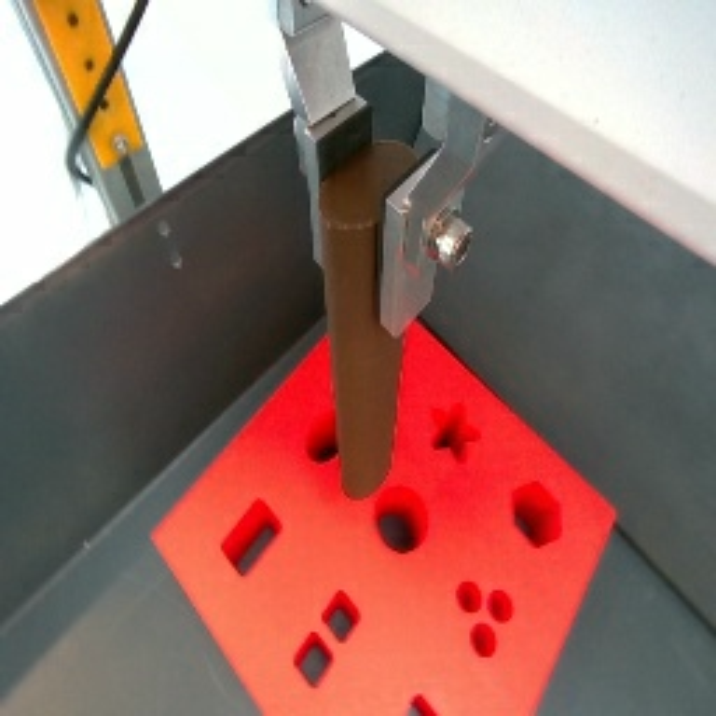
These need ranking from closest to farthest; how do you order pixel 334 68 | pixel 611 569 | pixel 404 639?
pixel 334 68
pixel 404 639
pixel 611 569

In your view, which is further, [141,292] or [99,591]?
[99,591]

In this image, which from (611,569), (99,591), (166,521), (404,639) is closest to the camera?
(404,639)

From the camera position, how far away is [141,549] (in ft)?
1.09

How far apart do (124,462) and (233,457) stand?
3.52 inches

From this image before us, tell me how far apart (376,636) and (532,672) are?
97 millimetres

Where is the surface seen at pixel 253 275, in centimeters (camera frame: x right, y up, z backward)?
(-7.9, 5.0, -35.6)

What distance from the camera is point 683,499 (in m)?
0.32

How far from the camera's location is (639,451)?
1.109ft

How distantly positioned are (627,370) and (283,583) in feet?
0.94

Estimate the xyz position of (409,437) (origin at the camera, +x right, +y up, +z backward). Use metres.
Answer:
(0.045, -0.045, -0.326)

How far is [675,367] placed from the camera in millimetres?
322

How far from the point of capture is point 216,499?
0.983 feet

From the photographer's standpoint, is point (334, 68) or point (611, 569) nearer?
point (334, 68)

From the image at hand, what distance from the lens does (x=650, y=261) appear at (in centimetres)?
32.7

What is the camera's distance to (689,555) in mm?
324

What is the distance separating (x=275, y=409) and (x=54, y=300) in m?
0.15

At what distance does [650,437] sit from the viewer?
33.3cm

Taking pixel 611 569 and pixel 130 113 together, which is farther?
pixel 611 569

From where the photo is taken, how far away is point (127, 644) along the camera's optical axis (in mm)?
305

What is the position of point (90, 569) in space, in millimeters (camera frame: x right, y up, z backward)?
(-194, -119, -324)

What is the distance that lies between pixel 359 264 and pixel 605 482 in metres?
0.32

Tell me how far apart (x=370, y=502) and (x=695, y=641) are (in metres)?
0.26
